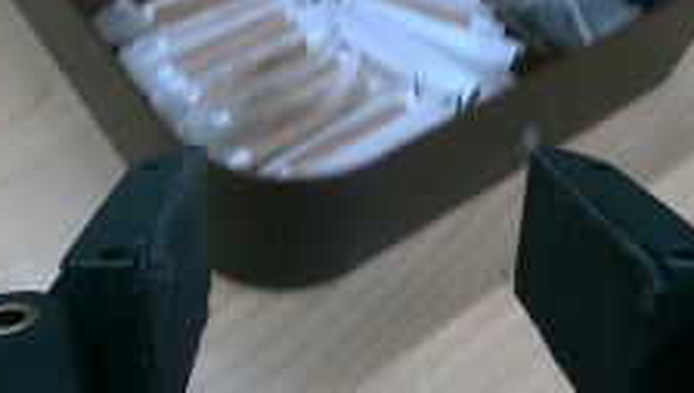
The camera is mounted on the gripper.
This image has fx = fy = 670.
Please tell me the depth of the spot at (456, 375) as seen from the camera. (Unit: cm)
20.9 cm.
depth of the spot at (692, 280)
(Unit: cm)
7.5 cm.
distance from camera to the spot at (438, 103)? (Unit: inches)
8.2 in.
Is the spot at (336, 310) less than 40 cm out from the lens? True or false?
True.
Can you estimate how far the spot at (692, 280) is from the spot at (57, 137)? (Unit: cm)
22.7 cm.
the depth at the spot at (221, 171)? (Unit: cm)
17.3 cm.
